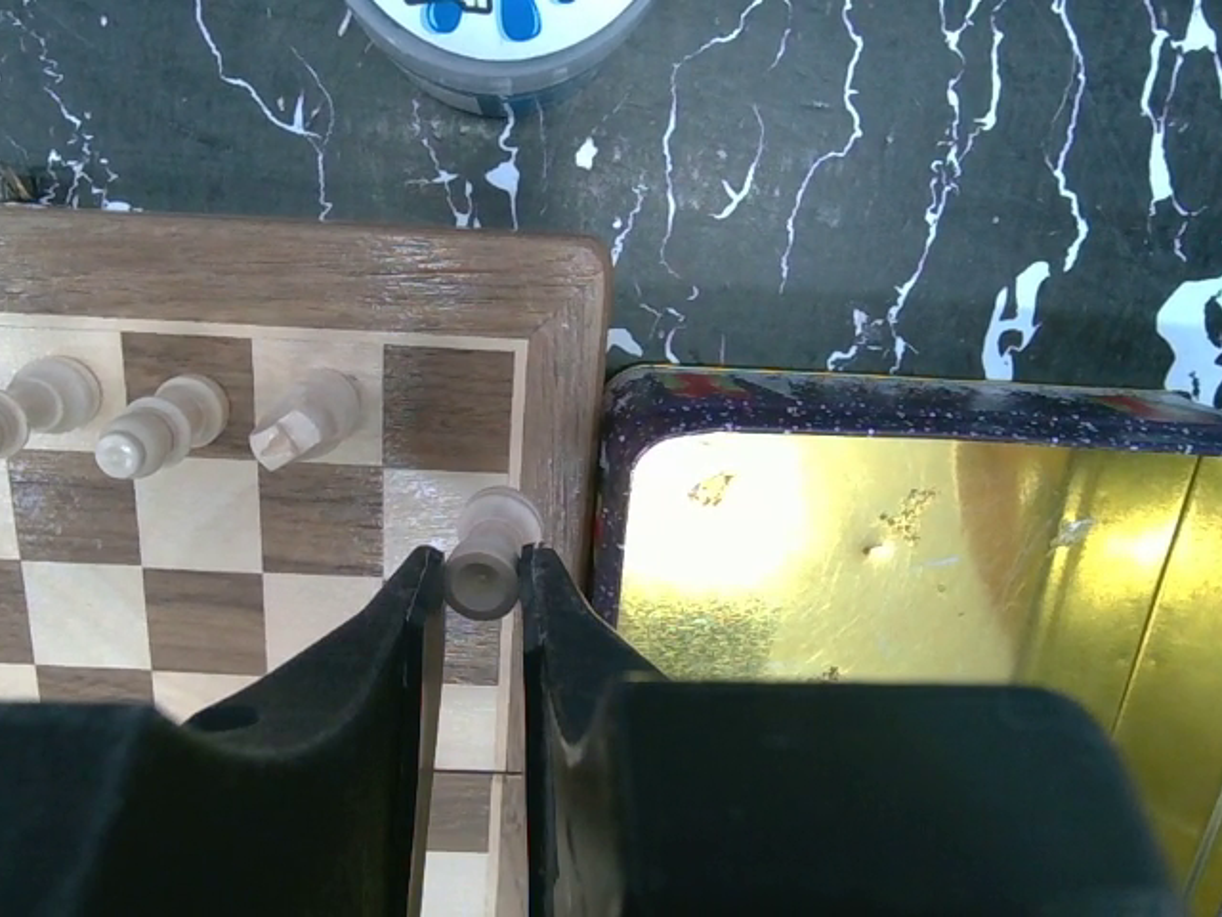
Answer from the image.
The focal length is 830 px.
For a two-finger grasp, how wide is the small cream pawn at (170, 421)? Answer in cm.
1.5
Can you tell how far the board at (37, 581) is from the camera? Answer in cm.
21.0
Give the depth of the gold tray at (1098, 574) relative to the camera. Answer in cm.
23.7
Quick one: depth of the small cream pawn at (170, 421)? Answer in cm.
17.2
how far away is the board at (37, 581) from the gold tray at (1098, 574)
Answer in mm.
291
